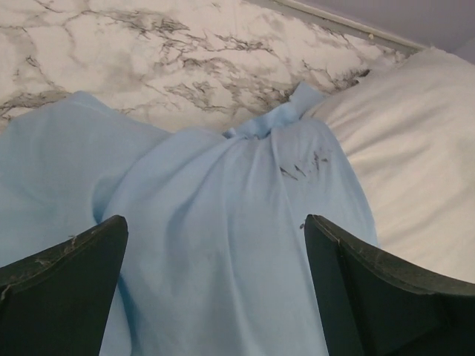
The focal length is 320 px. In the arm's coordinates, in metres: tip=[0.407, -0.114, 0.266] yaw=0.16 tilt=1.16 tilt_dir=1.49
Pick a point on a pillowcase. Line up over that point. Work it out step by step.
Pillowcase: pixel (212, 245)
Going straight down, the gripper lands at: (158, 233)
Offset right in the picture ≈ 0.036 m
Offset up in the picture ≈ -0.008 m
Picture right, in the arm's axes = (cos(yaw), sin(yaw)) = (cos(0.16), sin(0.16)) = (0.987, 0.159)
Picture up, in the arm's axes = (-sin(yaw), cos(yaw)) = (-0.159, 0.987)
Move = offset right × picture right + offset up × picture up = 0.036 × (0.987, 0.159) + (-0.008) × (-0.159, 0.987) = (0.037, -0.002) m
Goal = tip + move = (0.407, -0.114) + (0.037, -0.002) = (0.444, -0.116) m
Distance to move = √(0.037² + (-0.002)²) = 0.037 m
Lined up before the move (within 0.02 m)? 0.037 ≥ 0.02, so no
